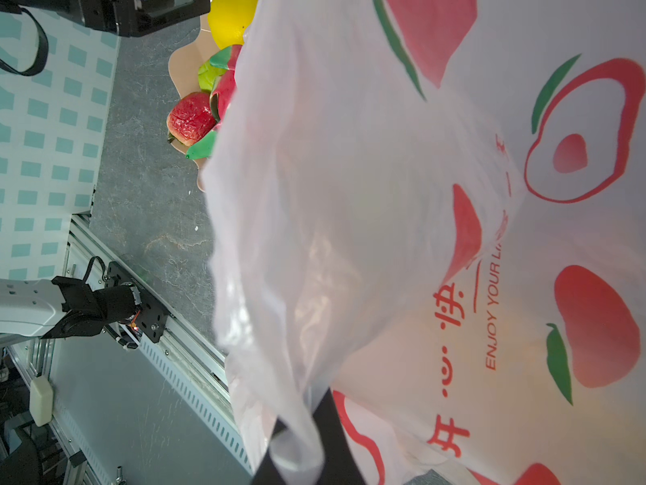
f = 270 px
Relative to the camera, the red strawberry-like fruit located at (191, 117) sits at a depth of 13 inches.
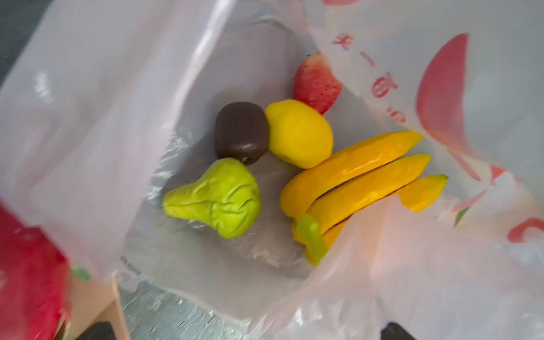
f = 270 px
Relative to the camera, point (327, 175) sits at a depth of 12 inches.
